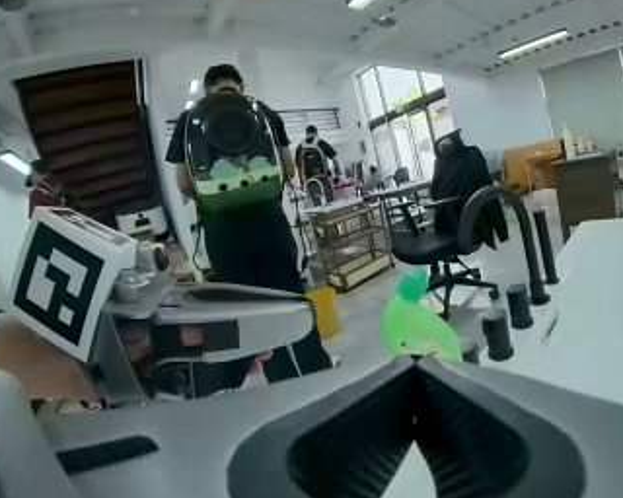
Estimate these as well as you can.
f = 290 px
Operator: camera to pixel (x=168, y=176) longer than camera to the bottle located at (x=415, y=323)? Reply YES or NO.
Robot: YES.
Operator: Looking at this photo, what's the depth of pixel (x=372, y=259), in m?
Robot: Approx. 3.19 metres.
Operator: For pixel (x=320, y=35) and pixel (x=513, y=107), which is farther from the camera?
Robot: Pixel (x=513, y=107).
Operator: What is the direct line distance between pixel (x=320, y=35) and the bottle located at (x=415, y=323), in m?
Robot: Approx. 3.92 metres.
